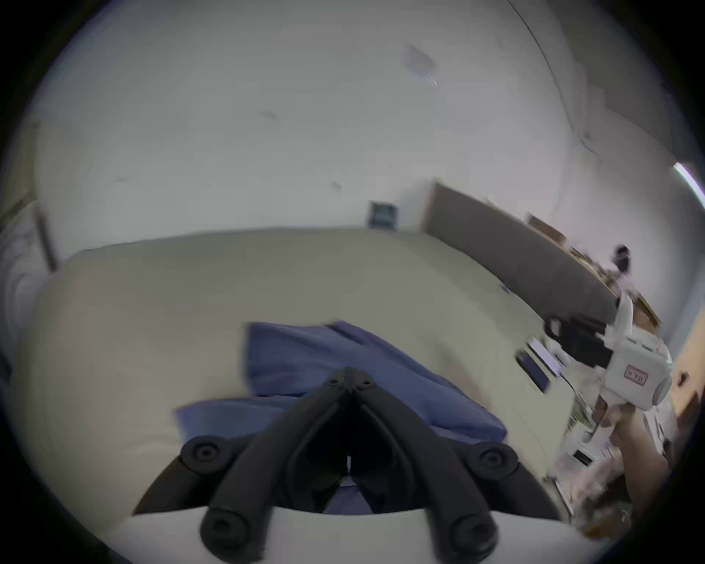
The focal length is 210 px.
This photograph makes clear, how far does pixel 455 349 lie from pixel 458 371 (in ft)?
0.230

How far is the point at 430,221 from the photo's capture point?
115.6cm

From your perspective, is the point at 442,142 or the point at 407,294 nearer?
the point at 407,294

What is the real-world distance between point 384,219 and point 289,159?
24.66 inches

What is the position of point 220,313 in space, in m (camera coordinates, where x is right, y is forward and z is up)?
(-0.301, 0.408, -0.070)

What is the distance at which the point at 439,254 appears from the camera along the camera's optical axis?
972 mm

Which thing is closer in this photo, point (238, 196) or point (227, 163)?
point (227, 163)

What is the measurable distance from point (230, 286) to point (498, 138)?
2.069 meters

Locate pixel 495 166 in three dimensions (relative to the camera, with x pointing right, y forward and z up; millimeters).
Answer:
(1233, 1340, 1011)

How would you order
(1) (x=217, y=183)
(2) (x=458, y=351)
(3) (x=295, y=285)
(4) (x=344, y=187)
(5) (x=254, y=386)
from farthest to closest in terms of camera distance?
(4) (x=344, y=187), (1) (x=217, y=183), (3) (x=295, y=285), (2) (x=458, y=351), (5) (x=254, y=386)

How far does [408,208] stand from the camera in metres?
1.190

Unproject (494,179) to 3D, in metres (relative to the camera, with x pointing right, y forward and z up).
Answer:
(1.259, 1.426, 0.926)

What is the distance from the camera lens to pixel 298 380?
311 mm

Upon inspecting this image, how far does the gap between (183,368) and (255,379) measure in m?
0.145

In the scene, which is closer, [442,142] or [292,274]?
[292,274]

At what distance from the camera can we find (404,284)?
2.228ft

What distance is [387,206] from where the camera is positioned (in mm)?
1116

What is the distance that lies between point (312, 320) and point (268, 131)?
0.734 m

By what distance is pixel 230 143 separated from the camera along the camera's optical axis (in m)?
0.584

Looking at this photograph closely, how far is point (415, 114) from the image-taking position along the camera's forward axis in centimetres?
83.9

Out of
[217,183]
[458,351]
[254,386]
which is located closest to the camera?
[254,386]

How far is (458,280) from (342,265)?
475mm

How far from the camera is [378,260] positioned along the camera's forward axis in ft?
2.597
